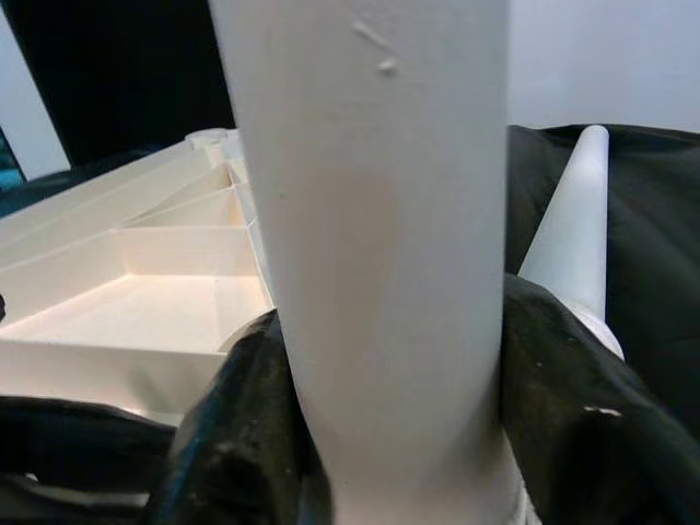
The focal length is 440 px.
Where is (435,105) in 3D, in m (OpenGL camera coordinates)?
(0.010, 0.018, -0.053)

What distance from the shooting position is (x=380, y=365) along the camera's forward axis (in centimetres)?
6.2

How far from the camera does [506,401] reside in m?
0.07

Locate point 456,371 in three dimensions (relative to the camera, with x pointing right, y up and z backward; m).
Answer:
(0.016, -0.017, -0.065)

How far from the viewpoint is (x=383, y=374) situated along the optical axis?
0.207 ft

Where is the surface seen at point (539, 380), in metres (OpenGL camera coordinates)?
(0.026, -0.017, -0.060)

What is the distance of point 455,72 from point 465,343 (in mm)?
37

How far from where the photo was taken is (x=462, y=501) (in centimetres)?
7.1

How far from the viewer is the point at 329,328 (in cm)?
6.1

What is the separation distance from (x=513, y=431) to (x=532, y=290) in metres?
0.02

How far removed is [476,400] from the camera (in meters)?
0.07

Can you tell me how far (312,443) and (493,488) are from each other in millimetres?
30

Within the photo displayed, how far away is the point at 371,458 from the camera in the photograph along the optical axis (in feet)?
0.23

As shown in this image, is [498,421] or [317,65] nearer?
[317,65]

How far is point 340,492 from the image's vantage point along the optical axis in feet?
0.24

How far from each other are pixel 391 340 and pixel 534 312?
24 mm

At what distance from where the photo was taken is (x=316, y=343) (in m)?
0.06

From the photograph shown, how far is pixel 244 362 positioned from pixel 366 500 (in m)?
0.03

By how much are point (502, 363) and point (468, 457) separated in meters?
0.02
